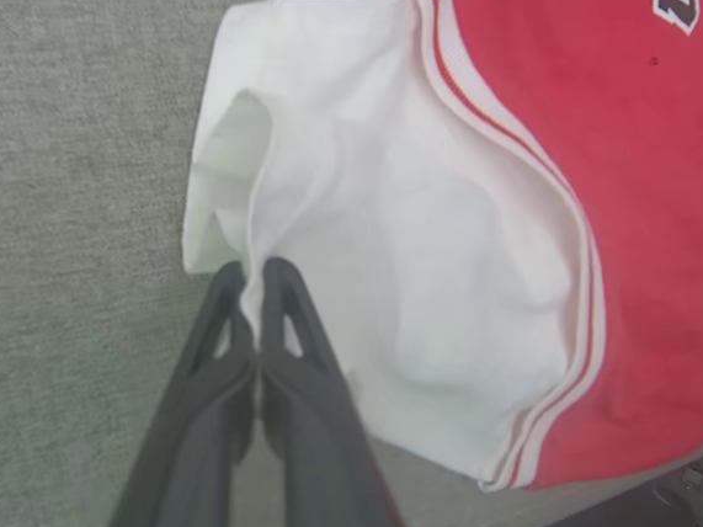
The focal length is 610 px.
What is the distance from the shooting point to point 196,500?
0.206ft

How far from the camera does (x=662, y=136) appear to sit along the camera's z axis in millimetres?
205

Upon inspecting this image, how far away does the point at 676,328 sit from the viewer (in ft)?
0.666

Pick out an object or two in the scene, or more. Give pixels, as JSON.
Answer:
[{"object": "white sleeve", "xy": [362, 218]}]

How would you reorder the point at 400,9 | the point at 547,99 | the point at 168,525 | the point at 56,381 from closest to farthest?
the point at 168,525 < the point at 56,381 < the point at 400,9 < the point at 547,99

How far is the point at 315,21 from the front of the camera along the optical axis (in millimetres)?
149

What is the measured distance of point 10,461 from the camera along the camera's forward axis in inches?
4.93

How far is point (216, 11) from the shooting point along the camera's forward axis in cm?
14.4

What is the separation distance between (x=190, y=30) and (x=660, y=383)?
17.6cm

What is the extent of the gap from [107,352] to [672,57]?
7.86 inches

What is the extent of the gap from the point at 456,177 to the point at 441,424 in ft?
0.210

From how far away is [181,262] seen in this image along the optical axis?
0.459ft

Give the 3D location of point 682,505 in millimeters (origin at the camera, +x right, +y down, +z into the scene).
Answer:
(265, 195, 516)

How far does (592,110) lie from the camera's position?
0.636 feet

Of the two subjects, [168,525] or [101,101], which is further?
[101,101]

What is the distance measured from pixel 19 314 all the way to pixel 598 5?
19.1 centimetres

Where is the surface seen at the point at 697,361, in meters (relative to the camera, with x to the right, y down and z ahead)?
(0.111, 0.031, 0.205)

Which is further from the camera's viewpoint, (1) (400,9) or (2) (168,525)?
(1) (400,9)
